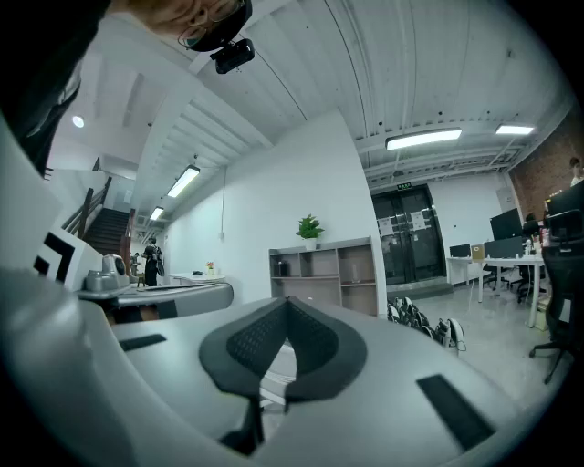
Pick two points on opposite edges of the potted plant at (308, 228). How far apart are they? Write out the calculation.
Actual span ~ 21.5 cm
Edges: (302, 218), (316, 241)
Span in the image = sqrt((316 - 302)**2 + (241 - 218)**2) = 27 px
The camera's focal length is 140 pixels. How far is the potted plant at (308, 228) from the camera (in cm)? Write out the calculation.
Depth = focal length * actual span / span in the image = 140 * 21.5 / 27 = 111.5 cm
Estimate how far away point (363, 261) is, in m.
0.974
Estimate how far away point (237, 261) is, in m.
1.640
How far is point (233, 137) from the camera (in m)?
1.627
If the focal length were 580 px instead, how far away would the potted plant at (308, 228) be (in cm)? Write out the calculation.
Depth = focal length * actual span / span in the image = 580 * 21.5 / 27 = 461.9 cm
